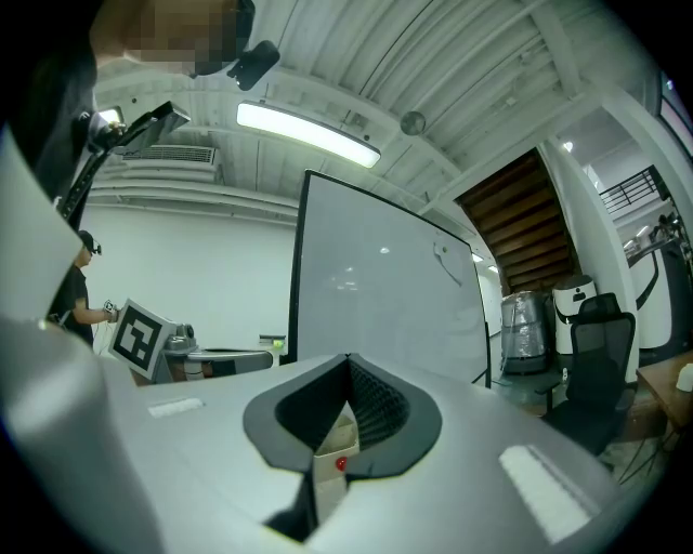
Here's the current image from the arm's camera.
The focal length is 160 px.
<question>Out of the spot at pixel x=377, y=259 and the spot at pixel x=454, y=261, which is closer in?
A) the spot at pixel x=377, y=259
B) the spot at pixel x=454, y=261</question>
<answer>A) the spot at pixel x=377, y=259</answer>
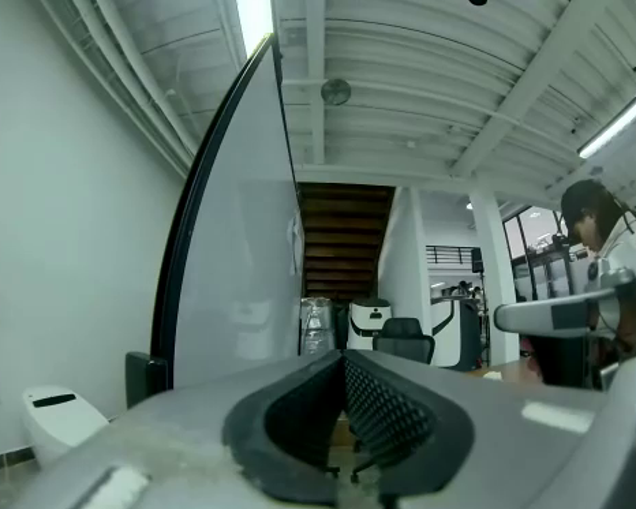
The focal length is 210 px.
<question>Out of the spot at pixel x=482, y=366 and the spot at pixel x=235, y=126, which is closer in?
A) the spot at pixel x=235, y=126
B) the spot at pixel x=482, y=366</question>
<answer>A) the spot at pixel x=235, y=126</answer>
